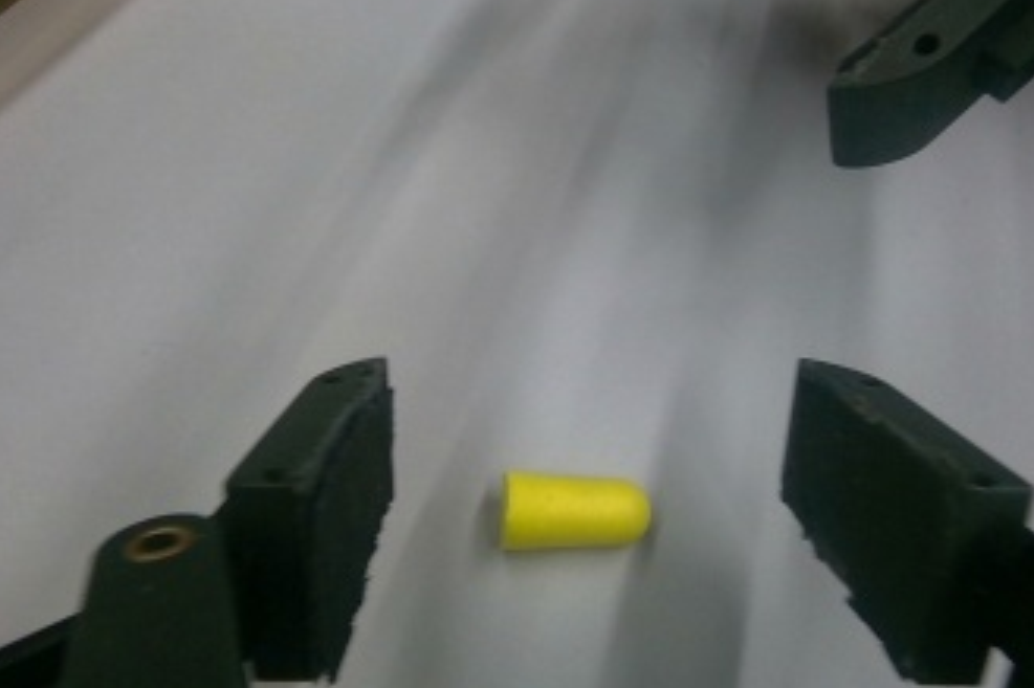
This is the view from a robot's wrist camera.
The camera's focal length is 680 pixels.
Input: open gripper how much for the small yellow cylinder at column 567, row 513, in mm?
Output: 10 millimeters.
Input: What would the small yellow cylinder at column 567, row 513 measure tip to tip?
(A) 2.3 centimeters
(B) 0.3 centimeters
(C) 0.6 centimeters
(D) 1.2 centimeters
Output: (A)
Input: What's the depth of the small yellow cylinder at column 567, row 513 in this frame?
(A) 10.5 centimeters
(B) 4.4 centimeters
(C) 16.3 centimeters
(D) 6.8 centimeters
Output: (A)
